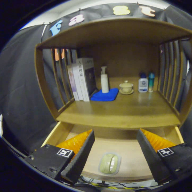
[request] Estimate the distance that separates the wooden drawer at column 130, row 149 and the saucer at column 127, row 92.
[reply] 35.7 cm
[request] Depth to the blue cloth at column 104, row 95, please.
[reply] 50.1 cm
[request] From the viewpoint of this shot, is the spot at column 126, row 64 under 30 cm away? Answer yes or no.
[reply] no
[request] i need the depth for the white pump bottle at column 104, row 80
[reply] 52.3 cm
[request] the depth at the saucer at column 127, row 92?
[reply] 48.2 cm
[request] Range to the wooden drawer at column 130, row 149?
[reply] 25.1 cm
